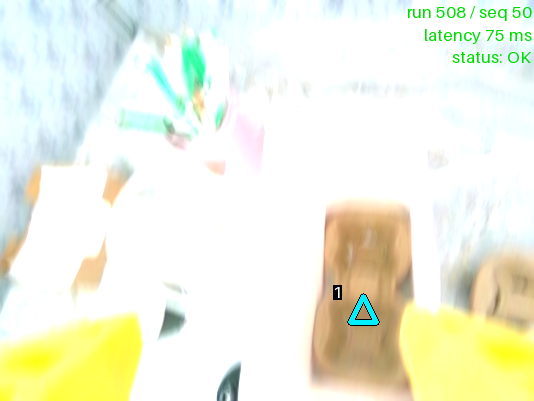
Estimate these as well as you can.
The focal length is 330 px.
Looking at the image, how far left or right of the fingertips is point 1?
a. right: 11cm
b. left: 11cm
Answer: a
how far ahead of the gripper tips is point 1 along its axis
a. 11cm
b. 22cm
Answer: b
